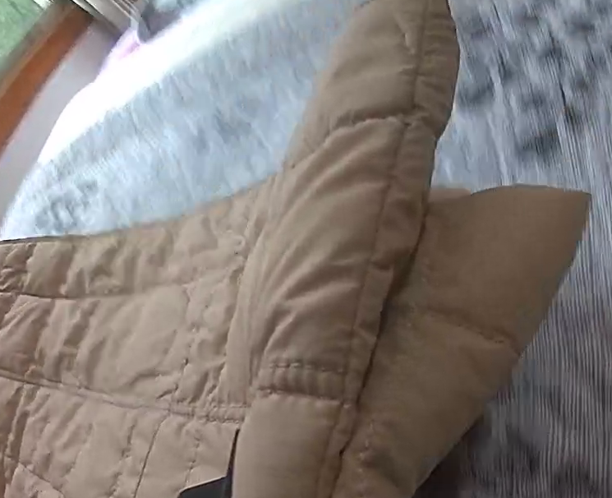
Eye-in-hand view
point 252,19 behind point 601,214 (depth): 0.380 m
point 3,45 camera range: 1.683 m
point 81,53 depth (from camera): 1.835 m
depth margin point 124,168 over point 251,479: 0.470 m
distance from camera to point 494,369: 0.093 m
